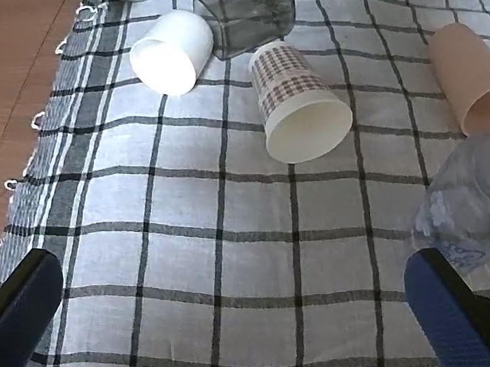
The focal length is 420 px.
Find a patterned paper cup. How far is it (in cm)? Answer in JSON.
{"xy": [295, 107], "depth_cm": 31.2}
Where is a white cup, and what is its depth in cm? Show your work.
Position in the image: (170, 59)
Edge pixels: (145, 85), (206, 22)
Size in the image = √((206 - 145)² + (85 - 22)²) = 88 px
True size ≈ 8.6 cm
Depth = focal length · true size / size in the image = 420 · 8.6 / 88 = 41.0 cm
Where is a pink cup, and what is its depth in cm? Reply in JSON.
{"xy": [476, 86], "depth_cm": 32.7}
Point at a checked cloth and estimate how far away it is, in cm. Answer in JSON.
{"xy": [211, 257], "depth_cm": 31.2}
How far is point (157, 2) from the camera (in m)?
0.508
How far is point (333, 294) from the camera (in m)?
0.290
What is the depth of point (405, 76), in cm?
41.7
